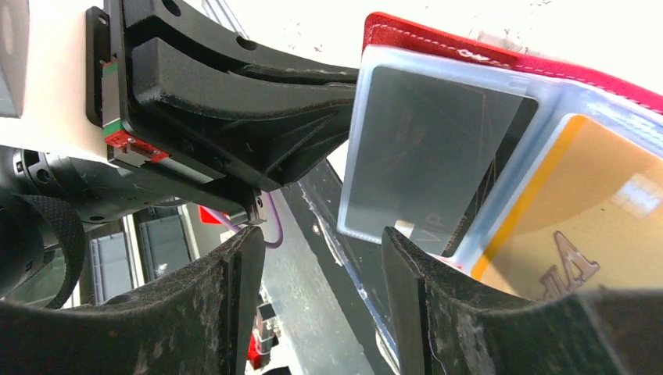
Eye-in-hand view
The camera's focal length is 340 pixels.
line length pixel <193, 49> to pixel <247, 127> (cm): 3.8
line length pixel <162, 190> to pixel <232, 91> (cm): 4.8
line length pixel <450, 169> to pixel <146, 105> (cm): 11.0
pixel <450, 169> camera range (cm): 13.3
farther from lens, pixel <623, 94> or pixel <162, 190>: pixel <162, 190>
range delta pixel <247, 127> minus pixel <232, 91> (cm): 2.3
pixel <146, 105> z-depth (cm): 10.6
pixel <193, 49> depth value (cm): 12.4
